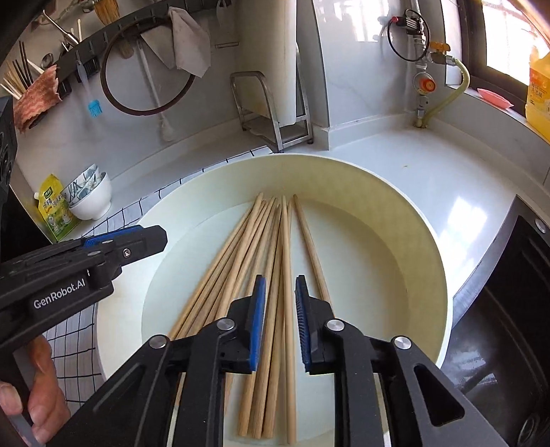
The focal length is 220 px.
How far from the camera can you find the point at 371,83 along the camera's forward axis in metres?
0.35

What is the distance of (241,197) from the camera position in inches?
10.89

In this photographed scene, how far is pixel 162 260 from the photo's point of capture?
23.9 centimetres

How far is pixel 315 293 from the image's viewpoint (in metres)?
0.18

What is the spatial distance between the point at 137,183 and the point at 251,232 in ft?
1.44

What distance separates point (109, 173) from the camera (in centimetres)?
46.0

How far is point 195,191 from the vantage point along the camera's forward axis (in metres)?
0.25

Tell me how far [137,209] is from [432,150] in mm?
615

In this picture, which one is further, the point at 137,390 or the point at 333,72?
the point at 333,72

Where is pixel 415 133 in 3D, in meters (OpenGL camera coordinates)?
(0.337, 0.223, -0.415)

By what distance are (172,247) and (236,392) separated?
0.612 feet

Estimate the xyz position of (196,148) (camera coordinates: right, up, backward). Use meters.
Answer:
(-0.212, 0.203, -0.538)

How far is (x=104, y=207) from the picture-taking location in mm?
412

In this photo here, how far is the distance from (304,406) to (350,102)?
1.527 feet

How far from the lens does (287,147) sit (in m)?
0.43

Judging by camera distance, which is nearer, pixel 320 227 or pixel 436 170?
pixel 320 227

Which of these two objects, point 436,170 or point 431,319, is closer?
point 431,319
